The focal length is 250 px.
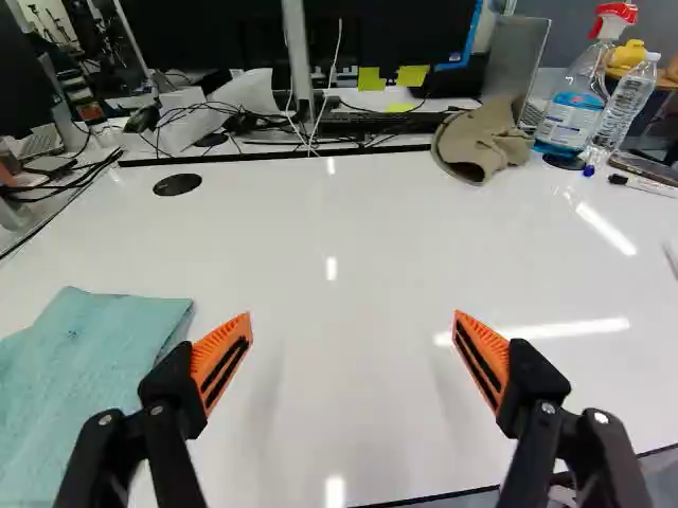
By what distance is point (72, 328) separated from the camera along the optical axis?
231 mm

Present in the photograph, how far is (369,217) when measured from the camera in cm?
40.1

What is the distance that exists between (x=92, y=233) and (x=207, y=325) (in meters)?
0.287

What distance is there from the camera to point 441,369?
229 mm

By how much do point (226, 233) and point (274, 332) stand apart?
0.196 m

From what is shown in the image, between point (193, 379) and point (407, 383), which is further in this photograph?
point (407, 383)

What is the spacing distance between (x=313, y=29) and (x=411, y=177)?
390 millimetres

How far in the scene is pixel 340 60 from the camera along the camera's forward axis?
0.583 metres

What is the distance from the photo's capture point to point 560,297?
283 mm

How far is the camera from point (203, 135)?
2.076 feet

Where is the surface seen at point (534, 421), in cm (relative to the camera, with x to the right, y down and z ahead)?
(7.3, 6.2, 9.7)

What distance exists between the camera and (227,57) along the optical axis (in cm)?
55.6

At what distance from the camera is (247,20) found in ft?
1.676

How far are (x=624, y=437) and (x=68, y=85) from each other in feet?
3.577

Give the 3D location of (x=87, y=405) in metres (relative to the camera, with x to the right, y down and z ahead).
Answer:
(-0.197, 0.108, 0.185)

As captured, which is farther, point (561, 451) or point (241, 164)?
point (241, 164)

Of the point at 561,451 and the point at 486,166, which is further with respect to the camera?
the point at 486,166

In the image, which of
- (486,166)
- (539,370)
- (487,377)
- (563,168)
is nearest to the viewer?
(539,370)

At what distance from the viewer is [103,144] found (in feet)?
2.387

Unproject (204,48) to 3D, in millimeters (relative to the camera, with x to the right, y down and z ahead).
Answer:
(-311, -470, 541)

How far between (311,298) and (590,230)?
1.367 feet

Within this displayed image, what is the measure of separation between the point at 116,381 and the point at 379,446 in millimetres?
216

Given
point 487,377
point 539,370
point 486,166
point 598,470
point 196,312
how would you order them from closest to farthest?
point 598,470 < point 539,370 < point 487,377 < point 196,312 < point 486,166
